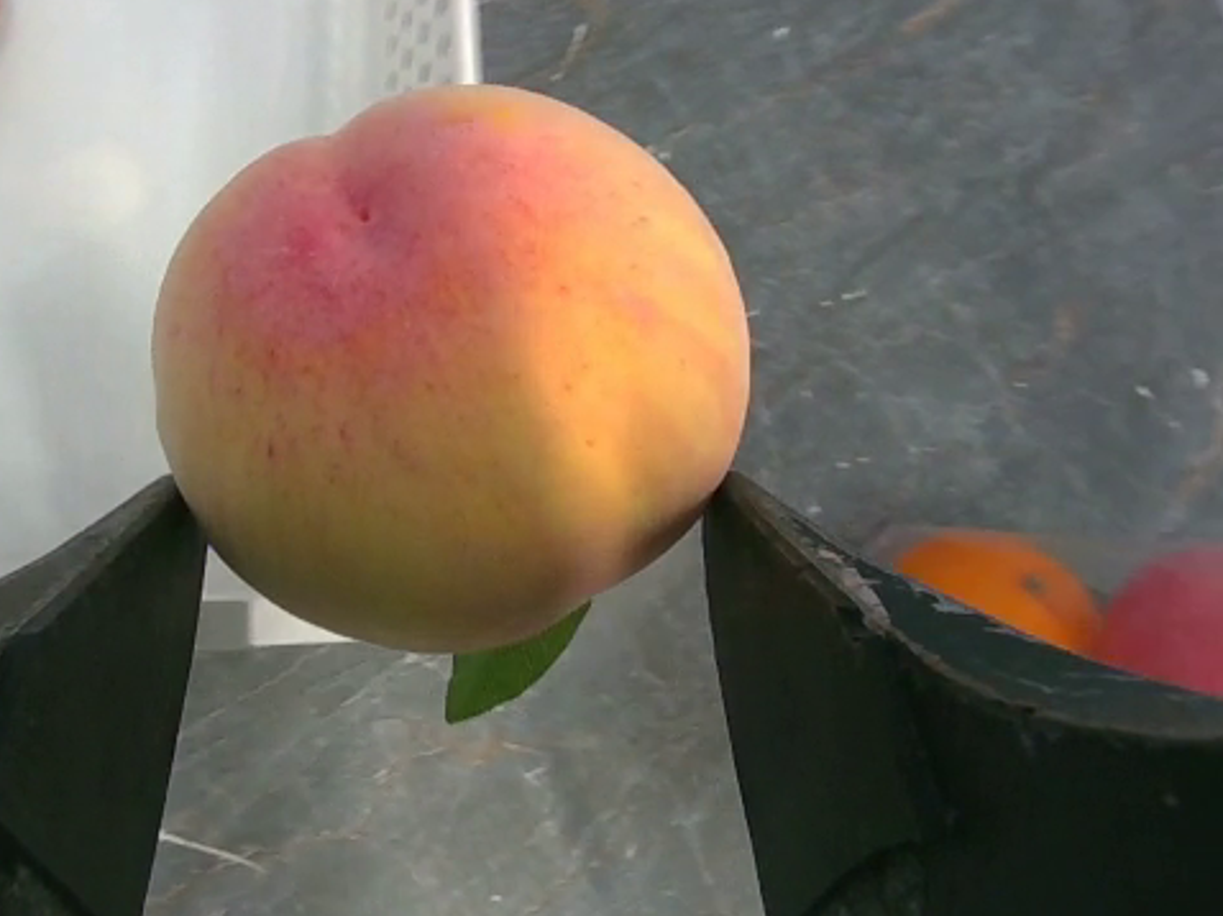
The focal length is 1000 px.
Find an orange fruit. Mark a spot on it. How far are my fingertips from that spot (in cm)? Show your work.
Where the fingertips would meet: at (452, 496), depth: about 14.9 cm
Orange fruit: at (996, 574), depth: about 32.0 cm
Ahead = object depth - fingertip depth = 32.0 - 14.9 = 17.1 cm
Right of the fingertips: about 17.3 cm
Down from the fingertips: about 4.8 cm
Total distance = sqrt(ahead^2 + right^2 + down^2) = sqrt(17.1^2 + 17.3^2 + 4.8^2) = 24.8 cm
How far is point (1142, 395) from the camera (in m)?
0.493
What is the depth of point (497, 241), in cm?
11.6
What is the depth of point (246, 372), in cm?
11.7
